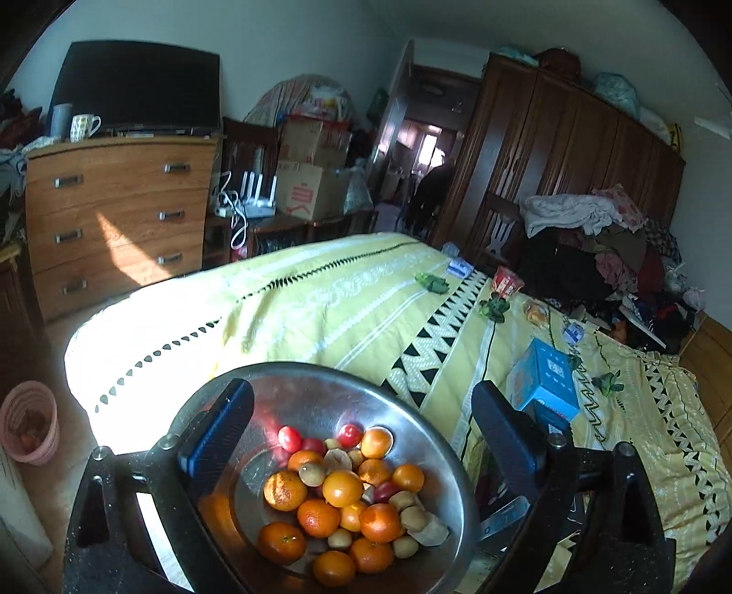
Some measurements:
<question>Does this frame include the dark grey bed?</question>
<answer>no</answer>
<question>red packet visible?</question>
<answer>yes</answer>
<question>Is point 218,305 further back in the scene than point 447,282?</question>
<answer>no</answer>
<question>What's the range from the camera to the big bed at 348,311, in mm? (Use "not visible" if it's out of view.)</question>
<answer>602</answer>
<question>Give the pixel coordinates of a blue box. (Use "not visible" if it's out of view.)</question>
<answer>545,379</answer>
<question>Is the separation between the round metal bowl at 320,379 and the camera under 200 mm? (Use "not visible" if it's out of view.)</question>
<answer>no</answer>
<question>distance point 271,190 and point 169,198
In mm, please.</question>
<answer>653</answer>
